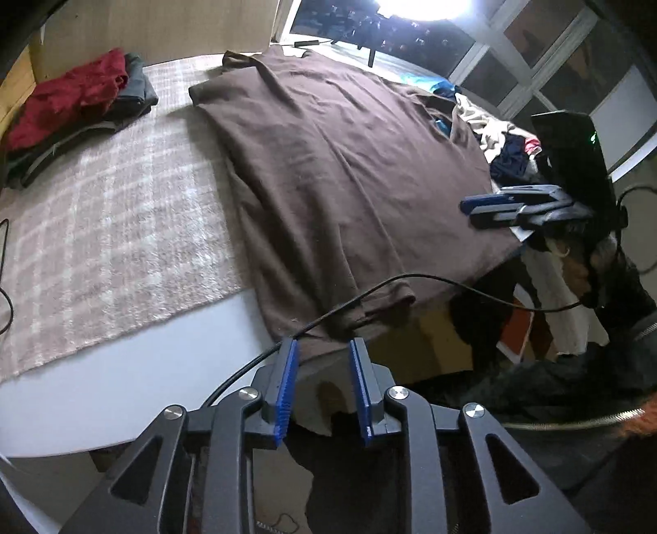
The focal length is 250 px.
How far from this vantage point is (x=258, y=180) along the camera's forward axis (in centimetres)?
21.5

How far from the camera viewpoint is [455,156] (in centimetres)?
38.5

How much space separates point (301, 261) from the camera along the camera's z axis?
206 mm

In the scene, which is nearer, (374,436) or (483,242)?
(374,436)

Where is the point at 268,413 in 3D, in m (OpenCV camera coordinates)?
(-0.018, 0.043, 0.070)

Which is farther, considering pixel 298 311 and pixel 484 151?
pixel 484 151

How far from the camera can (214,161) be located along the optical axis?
229 millimetres

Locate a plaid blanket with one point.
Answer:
(107,230)

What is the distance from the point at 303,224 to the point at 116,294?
17.4 centimetres

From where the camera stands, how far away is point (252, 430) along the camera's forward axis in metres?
0.063

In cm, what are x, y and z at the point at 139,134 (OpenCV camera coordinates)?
(-23.3, -17.7, 21.3)

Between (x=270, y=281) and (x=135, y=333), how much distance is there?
0.119 metres

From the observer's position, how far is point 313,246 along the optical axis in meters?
0.213

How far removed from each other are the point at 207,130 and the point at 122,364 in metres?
0.266

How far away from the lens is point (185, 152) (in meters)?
0.223

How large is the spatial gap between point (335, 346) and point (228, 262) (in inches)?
4.30

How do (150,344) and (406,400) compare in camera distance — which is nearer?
(406,400)

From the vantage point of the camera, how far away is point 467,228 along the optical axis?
308mm
